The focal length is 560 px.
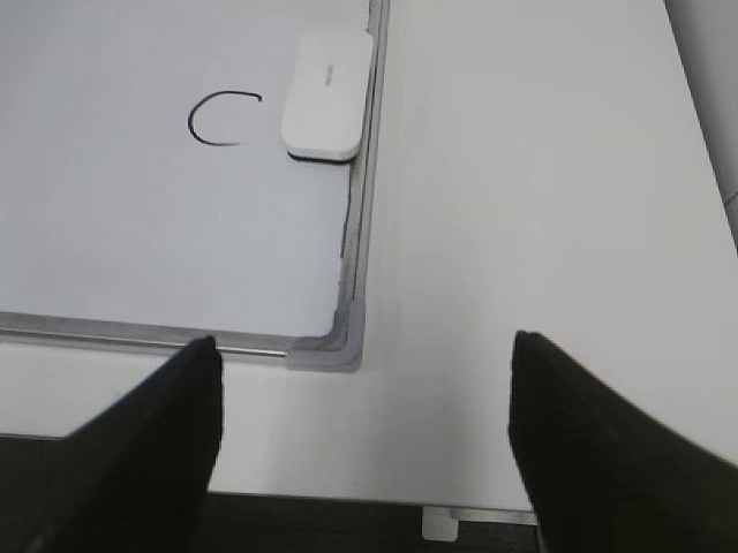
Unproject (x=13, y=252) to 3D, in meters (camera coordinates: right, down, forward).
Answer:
(-0.258, -0.002, 0.412)

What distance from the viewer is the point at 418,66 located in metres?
0.53

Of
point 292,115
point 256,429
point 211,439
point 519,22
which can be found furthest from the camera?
point 519,22

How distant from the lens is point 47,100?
1.564 feet

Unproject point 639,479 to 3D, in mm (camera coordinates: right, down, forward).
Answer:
(34, 28, 72)

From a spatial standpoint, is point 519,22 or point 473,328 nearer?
point 473,328

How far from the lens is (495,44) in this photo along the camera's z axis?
0.54 meters

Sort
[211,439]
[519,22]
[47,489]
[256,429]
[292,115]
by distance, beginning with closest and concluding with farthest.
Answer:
[47,489]
[211,439]
[256,429]
[292,115]
[519,22]

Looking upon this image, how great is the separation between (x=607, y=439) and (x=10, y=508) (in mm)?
76

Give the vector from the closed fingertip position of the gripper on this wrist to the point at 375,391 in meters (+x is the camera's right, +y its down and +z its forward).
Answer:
(0.004, 0.066, 0.260)

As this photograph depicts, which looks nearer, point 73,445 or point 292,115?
point 73,445

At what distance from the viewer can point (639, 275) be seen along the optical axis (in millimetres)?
430

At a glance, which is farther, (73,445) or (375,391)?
(375,391)

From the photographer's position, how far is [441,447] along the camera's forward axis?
0.36m

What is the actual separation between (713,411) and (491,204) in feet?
0.69

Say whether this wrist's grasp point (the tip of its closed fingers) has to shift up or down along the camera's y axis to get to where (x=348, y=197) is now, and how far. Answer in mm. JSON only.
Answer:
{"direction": "up", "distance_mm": 71}

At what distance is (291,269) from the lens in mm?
408

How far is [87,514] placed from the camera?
6.3cm

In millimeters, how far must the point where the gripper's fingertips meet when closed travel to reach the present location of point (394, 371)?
273

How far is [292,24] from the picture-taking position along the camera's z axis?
1.739 feet

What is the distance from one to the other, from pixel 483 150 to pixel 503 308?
146mm

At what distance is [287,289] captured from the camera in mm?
400

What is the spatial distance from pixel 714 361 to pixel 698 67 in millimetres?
300

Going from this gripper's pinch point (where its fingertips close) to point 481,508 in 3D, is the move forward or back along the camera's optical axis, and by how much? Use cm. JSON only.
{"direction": "forward", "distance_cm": 22.9}

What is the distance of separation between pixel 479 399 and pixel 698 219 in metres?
0.24

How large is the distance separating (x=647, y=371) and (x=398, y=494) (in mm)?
192

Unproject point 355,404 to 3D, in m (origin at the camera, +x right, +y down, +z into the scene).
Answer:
(-0.011, 0.099, 0.376)
